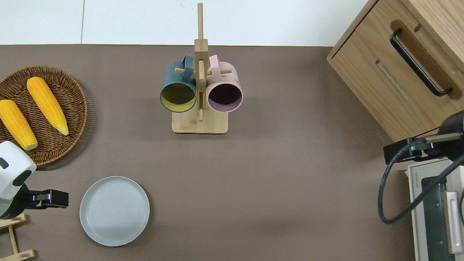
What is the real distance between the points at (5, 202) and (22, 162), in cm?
6.6
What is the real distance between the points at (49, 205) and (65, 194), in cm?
3.6
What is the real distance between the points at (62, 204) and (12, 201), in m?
0.100
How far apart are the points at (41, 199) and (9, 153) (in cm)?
11.2
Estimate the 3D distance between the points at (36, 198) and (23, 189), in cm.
3.6
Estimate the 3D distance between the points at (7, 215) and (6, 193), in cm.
6.4
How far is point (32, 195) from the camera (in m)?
0.564
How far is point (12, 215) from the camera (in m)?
0.530
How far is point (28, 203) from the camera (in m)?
0.553
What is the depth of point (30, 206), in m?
0.580
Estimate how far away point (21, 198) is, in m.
0.531
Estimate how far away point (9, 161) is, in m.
0.485
